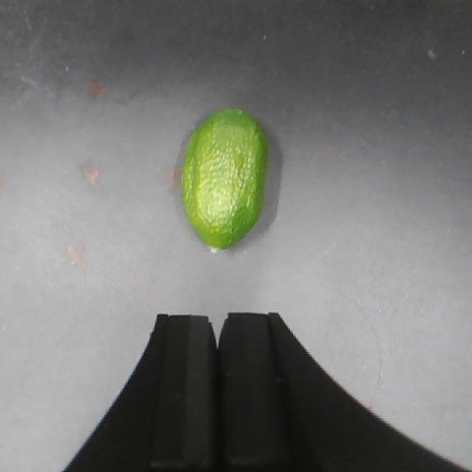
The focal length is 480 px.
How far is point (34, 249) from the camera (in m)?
0.32
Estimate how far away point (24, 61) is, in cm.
32.6
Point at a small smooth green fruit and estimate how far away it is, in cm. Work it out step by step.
Location: (223, 174)
Edge pixels: (215, 249), (231, 109)
Size in pixels = sqrt((231 - 215)^2 + (249 - 109)^2) = 141 px
Real size: about 8.1 cm
Depth = focal length * real size / size in pixels = 480 * 8.1 / 141 = 27.6 cm
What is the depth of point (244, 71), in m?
0.32
